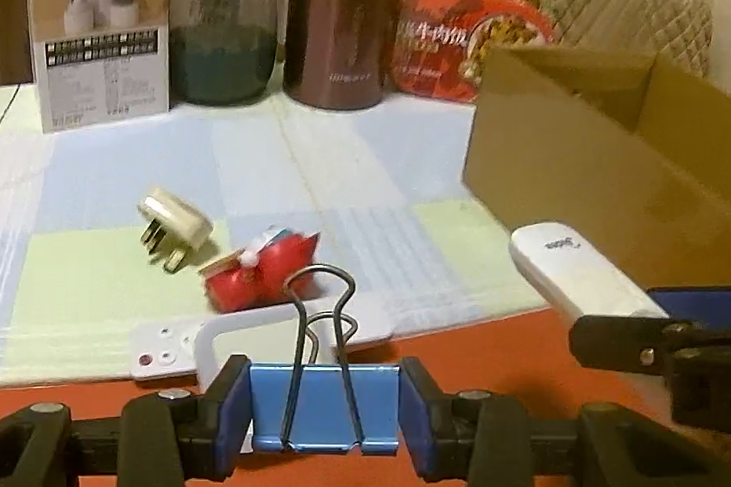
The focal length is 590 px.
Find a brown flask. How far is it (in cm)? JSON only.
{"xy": [340, 16], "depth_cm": 55.6}
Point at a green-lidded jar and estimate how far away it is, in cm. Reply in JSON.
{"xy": [223, 16], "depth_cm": 53.8}
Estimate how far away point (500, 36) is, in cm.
62.2
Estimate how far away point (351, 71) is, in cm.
58.9
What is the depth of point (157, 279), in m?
0.366
